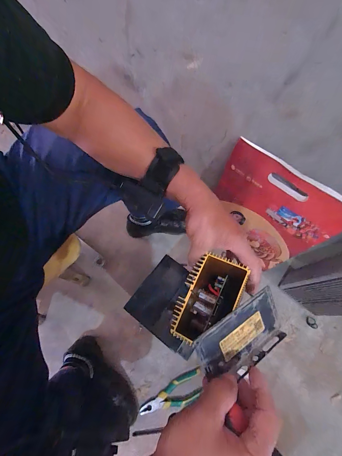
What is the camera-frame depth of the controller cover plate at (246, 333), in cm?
24.9
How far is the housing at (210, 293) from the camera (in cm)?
30.8
